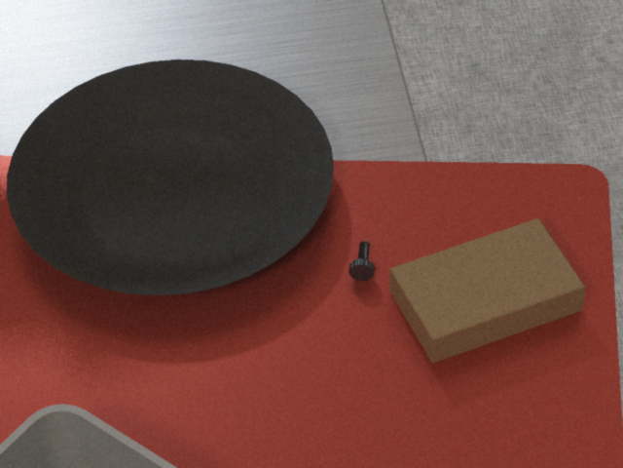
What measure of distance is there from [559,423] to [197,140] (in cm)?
29.2

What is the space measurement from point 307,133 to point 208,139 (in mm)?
62

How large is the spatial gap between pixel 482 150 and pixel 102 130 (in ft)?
3.887

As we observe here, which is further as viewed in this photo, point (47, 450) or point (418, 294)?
point (418, 294)

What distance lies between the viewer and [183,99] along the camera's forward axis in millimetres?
1256

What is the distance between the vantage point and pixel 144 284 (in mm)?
1148

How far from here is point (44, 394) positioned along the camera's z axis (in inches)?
44.12

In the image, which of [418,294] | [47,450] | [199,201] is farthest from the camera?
[199,201]

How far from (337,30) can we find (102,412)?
327mm

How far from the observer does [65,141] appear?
123.3cm

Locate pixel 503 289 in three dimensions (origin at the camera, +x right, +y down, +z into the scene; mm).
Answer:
(105, 30, 1132)

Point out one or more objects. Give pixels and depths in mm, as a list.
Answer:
- plate [169,176]: 1222 mm

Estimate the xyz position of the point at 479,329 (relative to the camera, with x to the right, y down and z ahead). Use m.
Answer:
(0.091, 0.051, 1.120)

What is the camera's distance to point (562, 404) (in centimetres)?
110.4

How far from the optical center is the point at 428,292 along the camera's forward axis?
1132 mm

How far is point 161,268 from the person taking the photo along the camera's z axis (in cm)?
116.8

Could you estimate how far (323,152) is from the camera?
3.963 feet
